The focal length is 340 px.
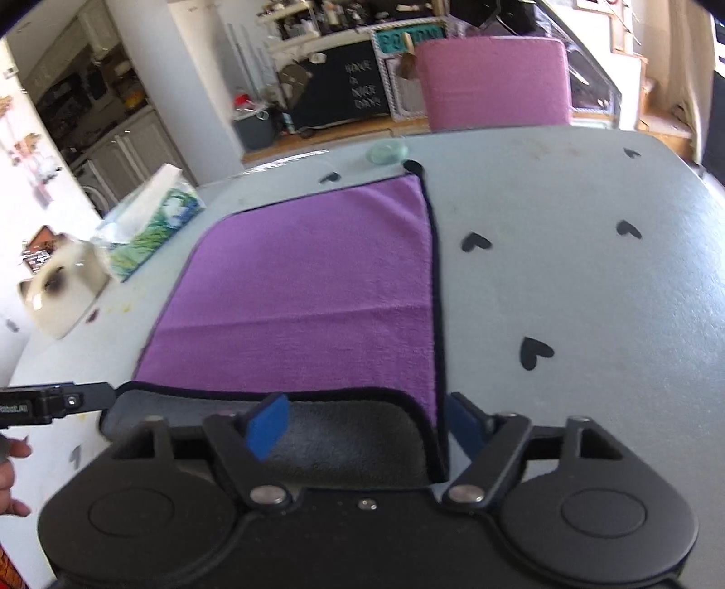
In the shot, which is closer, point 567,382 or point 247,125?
point 567,382

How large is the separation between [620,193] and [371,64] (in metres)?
1.73

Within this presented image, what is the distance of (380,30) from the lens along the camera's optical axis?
1.27 metres

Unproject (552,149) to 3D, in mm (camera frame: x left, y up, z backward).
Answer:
(-237, 214, -352)

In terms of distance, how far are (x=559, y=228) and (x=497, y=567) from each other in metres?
0.30

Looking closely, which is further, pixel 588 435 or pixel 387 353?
pixel 387 353

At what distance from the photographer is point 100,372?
30.3cm

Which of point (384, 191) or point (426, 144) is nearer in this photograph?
point (384, 191)

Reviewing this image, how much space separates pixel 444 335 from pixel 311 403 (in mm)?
102

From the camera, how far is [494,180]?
1.094 feet

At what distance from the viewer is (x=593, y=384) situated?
0.18 m

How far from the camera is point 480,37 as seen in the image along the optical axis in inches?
42.83

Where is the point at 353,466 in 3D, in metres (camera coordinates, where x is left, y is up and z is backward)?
(0.009, -0.085, -0.176)

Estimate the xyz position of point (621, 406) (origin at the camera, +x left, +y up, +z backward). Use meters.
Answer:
(-0.161, -0.058, -0.165)

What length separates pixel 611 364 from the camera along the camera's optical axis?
18.4cm

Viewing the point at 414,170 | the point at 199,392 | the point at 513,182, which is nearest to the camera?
the point at 199,392

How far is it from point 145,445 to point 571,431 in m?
0.11

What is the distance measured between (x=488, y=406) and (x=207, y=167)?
240.3 cm

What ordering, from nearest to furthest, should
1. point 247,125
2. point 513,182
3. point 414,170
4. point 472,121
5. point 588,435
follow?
point 588,435
point 513,182
point 414,170
point 472,121
point 247,125

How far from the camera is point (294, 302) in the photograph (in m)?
0.28

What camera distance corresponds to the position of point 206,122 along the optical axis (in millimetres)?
1699

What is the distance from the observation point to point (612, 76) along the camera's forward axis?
3.821 ft

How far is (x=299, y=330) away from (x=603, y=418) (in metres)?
0.23
